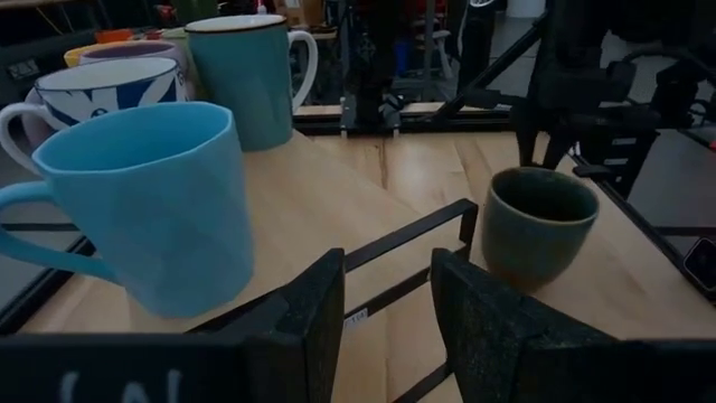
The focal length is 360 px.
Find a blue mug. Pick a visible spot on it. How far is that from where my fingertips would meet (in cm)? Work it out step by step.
Where the fingertips would meet: pixel (393, 268), depth: about 11.0 cm
Blue mug: pixel (147, 202), depth: about 15.3 cm
Ahead = object depth - fingertip depth = 15.3 - 11.0 = 4.3 cm
Right of the fingertips: about -10.0 cm
Down from the fingertips: about -2.0 cm
Straight-line distance = sqrt(ahead^2 + right^2 + down^2) = sqrt(4.3^2 + (-10.0)^2 + (-2.0)^2) = 11.1 cm
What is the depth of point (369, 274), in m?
0.216
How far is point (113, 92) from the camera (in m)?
0.210
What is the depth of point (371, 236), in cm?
24.8
